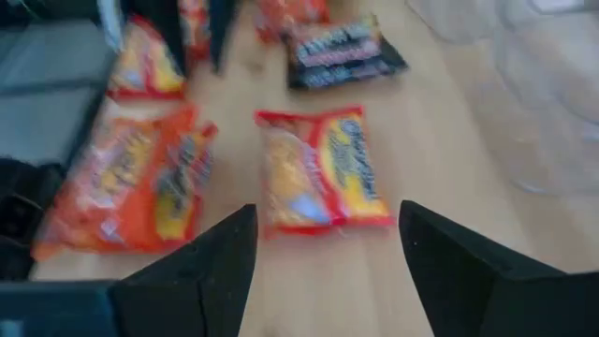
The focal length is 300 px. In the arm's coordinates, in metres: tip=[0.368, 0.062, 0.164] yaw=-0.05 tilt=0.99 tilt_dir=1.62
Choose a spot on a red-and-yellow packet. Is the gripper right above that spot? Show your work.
Red-and-yellow packet: at (322, 168)
Going straight down, the gripper lands at: (342, 313)
Error right in the picture ≈ -0.008 m
Error up in the picture ≈ 0.116 m
Picture right, in the arm's axes = (cos(yaw), sin(yaw)) = (cos(-0.05), sin(-0.05)) = (0.999, -0.050)
Picture up, in the arm's axes = (-sin(yaw), cos(yaw)) = (0.050, 0.999)
Move = error right × picture right + error up × picture up = -0.008 × (0.999, -0.050) + 0.116 × (0.050, 0.999) = (-0.002, 0.116) m
New position = tip + move = (0.368, 0.062) + (-0.002, 0.116) = (0.366, 0.178) m
Distance to move = √((-0.002)² + 0.116²) = 0.116 m
Lined up (within 0.02 m)? 0.116 ≥ 0.02, so no
